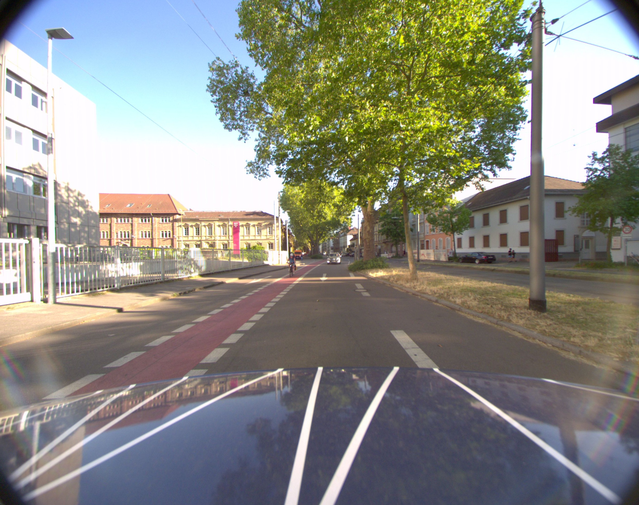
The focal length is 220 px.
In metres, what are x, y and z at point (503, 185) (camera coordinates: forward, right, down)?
(36.34, 29.59, -11.29)

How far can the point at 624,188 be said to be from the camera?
655 inches

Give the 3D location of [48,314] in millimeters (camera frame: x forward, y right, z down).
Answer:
(6496, -7883, 1725)

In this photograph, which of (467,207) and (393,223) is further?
(393,223)

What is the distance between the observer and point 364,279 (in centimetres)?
1326

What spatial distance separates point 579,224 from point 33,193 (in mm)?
60165

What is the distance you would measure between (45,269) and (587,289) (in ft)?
65.9

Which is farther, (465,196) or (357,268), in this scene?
(465,196)

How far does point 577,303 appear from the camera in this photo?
247 inches

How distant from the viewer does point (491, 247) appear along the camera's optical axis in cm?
3274

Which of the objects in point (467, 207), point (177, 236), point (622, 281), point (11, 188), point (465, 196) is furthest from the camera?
point (177, 236)

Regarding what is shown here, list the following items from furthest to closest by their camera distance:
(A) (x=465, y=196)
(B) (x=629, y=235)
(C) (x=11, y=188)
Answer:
(A) (x=465, y=196), (C) (x=11, y=188), (B) (x=629, y=235)

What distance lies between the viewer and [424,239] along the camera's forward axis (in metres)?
49.8

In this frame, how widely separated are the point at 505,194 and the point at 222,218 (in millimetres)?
54468

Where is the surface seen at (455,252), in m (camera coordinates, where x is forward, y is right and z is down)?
(33.98, 20.39, -0.39)

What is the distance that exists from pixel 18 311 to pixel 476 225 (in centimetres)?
4453

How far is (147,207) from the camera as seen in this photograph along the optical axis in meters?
53.7

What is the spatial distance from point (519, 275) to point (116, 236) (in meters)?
71.4

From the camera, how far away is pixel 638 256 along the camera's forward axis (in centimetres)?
1852

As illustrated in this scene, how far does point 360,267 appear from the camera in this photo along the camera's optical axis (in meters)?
17.4

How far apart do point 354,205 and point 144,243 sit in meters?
59.2

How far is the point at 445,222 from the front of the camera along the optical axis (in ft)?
112

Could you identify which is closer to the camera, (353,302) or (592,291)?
(353,302)
